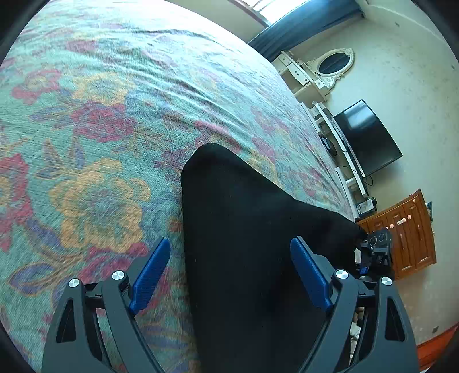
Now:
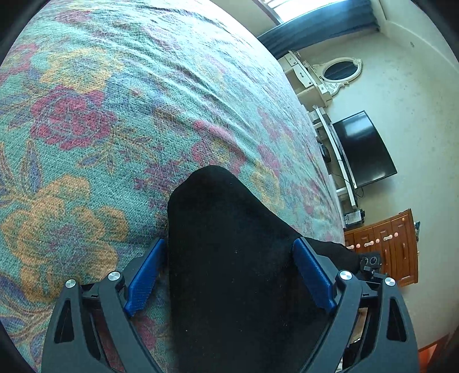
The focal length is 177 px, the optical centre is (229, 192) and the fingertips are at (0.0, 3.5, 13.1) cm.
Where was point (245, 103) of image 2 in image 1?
[238, 105]
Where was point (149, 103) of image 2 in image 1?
[159, 110]
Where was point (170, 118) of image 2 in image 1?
[176, 119]
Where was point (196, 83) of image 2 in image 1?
[193, 92]
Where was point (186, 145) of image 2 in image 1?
[190, 138]
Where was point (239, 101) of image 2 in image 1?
[232, 103]
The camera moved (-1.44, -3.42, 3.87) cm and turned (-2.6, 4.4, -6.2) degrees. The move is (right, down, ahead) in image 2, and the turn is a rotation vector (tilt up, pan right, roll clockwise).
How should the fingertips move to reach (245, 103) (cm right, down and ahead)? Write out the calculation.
Match in image 1: (238, 105)
Lens distortion: too large to triangulate
Depth ≈ 28.0 cm
Right of the camera ≈ 2.7 cm
Down from the camera ≈ -15.4 cm
From the fingertips = (right, down, depth) - fingertips = (2.7, -15.4, 28.0) - (0.0, 3.5, 13.1) = (2.7, -18.9, 14.9) cm
Between the fingers? no
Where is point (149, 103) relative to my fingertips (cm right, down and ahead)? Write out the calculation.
Match in image 1: (159, 110)
Lens distortion: too large to triangulate
Depth ≈ 12.7 cm
Right of the camera ≈ -6.9 cm
Down from the camera ≈ -7.7 cm
From the fingertips = (right, down, depth) - fingertips = (-6.9, -7.7, 12.7) - (0.0, 3.5, 13.1) = (-6.9, -11.2, -0.4) cm
Between the fingers? no
